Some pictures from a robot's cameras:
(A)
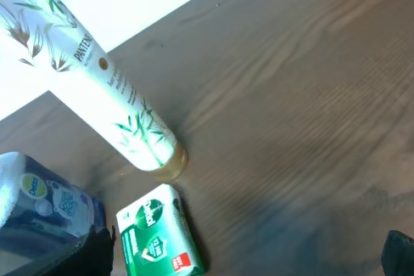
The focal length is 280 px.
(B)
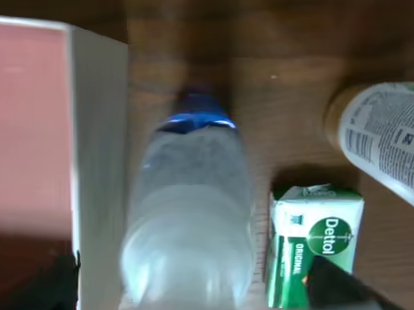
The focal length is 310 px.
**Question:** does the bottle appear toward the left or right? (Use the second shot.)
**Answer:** right

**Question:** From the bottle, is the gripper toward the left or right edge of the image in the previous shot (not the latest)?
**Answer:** right

